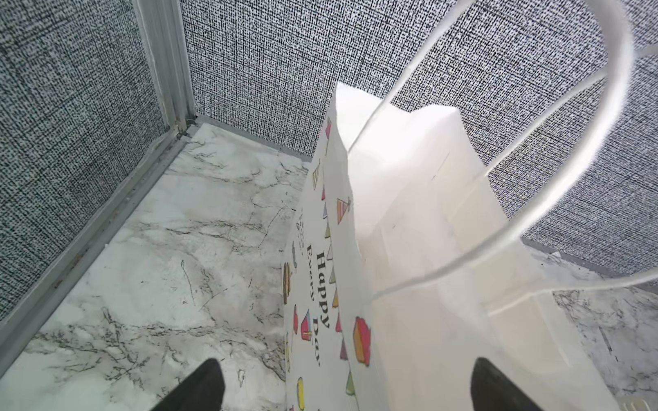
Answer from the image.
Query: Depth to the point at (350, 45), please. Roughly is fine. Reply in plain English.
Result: In this image, the depth of the point at (350, 45) is roughly 41 centimeters.
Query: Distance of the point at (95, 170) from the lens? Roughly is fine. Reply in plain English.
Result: In this image, the depth of the point at (95, 170) is roughly 41 centimeters.
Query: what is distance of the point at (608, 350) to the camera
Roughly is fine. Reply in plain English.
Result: The estimated depth of the point at (608, 350) from the camera is 45 centimeters.
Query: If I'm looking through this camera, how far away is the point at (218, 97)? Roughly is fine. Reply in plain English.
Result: The camera depth at the point at (218, 97) is 52 centimeters.
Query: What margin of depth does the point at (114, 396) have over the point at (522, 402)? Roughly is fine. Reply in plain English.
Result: Seen from the camera, the point at (114, 396) lies further off than the point at (522, 402) by about 21 centimeters.
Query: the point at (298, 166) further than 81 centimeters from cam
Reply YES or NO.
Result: NO
